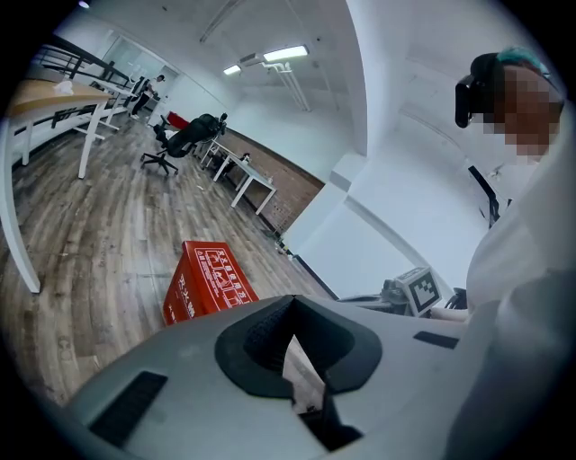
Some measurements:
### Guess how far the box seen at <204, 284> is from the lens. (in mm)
368 mm

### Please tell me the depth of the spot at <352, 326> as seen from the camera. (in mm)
68 mm

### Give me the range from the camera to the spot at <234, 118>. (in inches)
162.8 in

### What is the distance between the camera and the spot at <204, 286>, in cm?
36.3 cm

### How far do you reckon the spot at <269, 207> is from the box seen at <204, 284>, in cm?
269.3 cm

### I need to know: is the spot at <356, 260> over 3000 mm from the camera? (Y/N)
N

